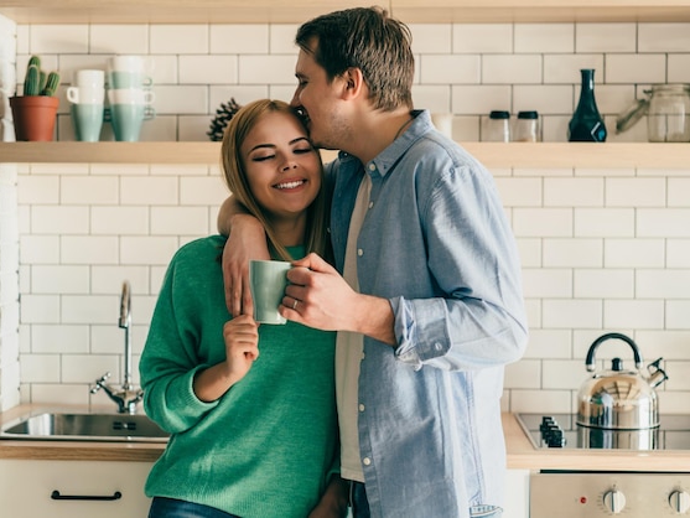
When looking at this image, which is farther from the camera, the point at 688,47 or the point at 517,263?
the point at 688,47

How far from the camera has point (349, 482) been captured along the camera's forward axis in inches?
79.7

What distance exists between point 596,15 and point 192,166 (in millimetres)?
1355

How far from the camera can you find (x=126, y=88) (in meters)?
2.98

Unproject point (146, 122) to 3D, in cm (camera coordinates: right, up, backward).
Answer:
(-65, 45, -313)

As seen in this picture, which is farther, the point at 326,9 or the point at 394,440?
the point at 326,9

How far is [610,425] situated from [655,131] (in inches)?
35.2

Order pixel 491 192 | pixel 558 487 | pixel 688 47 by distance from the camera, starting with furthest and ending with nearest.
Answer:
pixel 688 47 > pixel 558 487 > pixel 491 192

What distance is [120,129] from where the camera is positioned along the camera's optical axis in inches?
117

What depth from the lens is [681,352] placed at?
3.09 m

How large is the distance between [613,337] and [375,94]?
1226 mm

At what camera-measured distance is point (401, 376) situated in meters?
1.79

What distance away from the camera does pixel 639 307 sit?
3085 millimetres

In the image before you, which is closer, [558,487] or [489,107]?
[558,487]

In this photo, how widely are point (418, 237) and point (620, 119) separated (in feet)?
5.04

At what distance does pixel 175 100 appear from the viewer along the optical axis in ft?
10.3

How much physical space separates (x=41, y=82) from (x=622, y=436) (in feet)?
6.65

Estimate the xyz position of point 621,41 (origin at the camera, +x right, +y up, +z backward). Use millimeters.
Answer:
(885, 696, -3068)

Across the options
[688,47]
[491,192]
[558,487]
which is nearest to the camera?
[491,192]

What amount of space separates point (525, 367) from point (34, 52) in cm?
190

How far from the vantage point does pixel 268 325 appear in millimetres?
2020

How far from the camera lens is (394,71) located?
75.1 inches

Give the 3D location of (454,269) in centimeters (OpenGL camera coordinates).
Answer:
(20, -2, -172)
